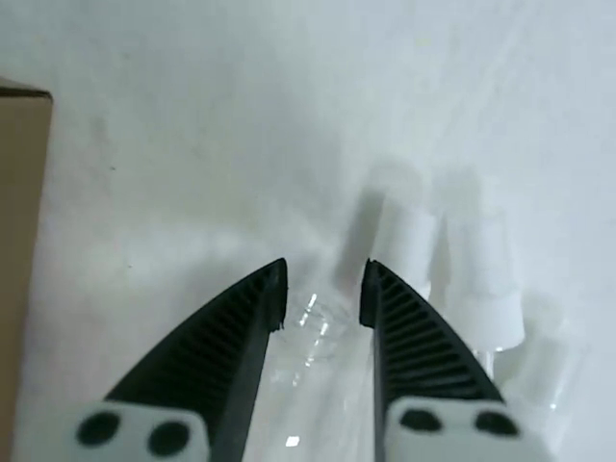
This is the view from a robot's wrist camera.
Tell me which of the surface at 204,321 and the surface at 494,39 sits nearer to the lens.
The surface at 204,321

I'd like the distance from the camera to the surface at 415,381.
3.5 in

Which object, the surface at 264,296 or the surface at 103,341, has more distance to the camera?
The surface at 103,341

